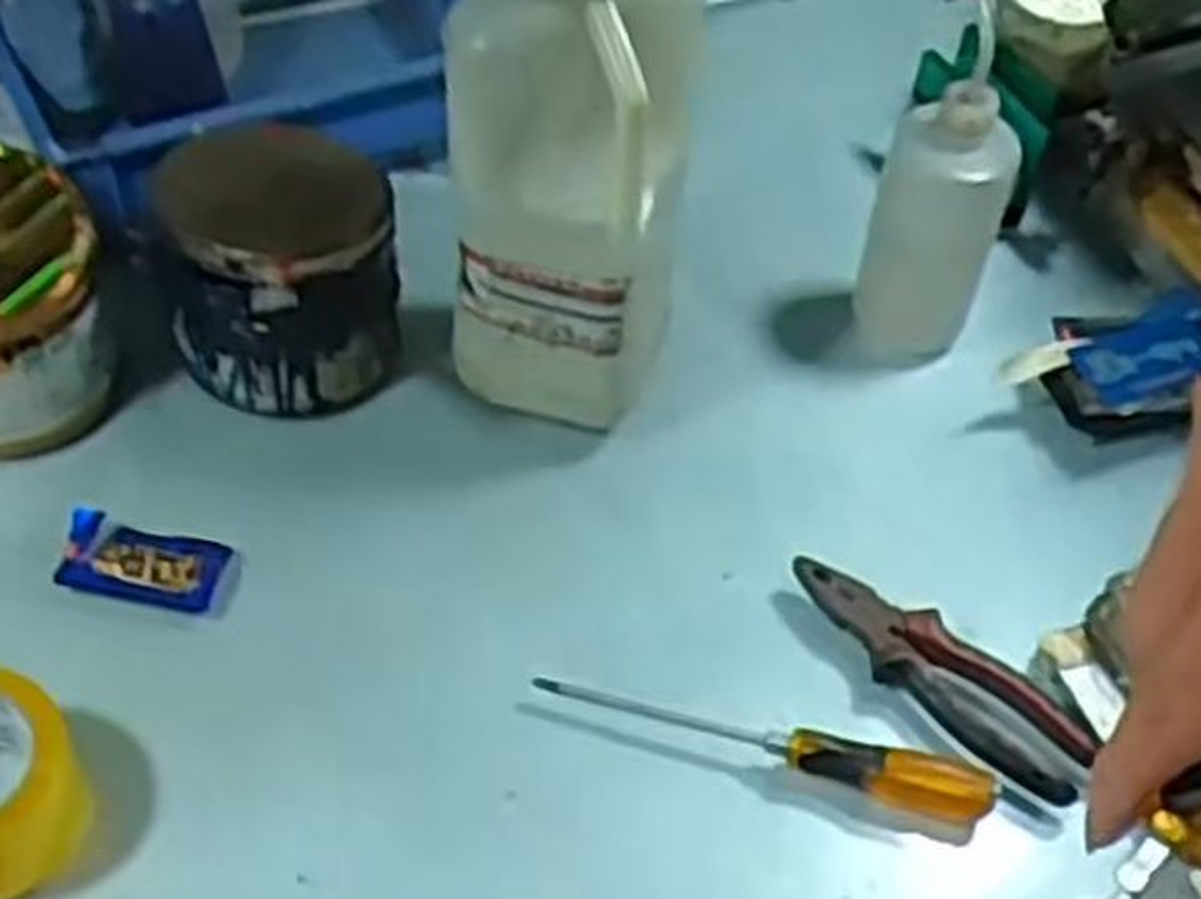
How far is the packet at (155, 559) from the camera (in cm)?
85.5
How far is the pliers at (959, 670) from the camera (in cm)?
83.3
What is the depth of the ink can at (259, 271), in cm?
90.8
